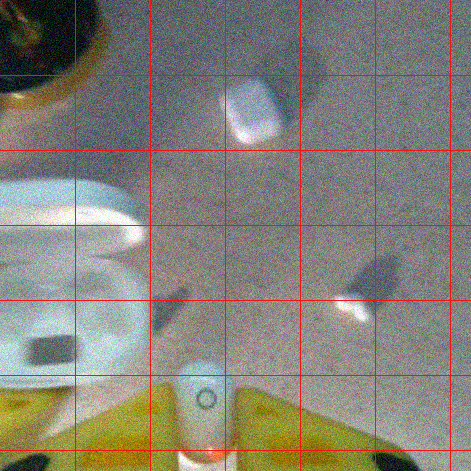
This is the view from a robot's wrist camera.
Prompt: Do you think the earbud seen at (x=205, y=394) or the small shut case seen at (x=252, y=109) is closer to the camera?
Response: the earbud

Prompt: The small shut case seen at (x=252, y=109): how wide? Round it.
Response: 2 inches

